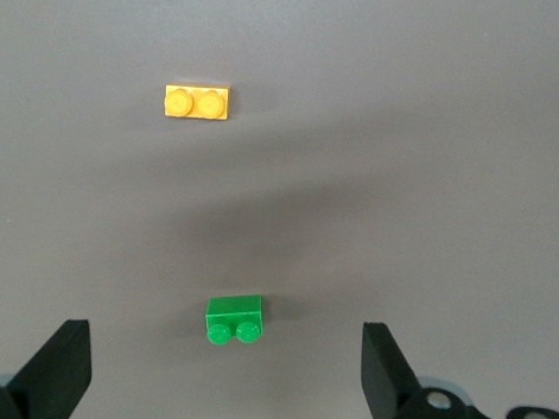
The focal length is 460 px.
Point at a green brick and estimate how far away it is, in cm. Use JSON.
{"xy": [232, 316], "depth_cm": 51.6}
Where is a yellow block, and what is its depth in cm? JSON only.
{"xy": [204, 102], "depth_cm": 45.9}
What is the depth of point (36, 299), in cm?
55.2
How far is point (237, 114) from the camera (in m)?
0.500
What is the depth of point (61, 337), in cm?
14.1
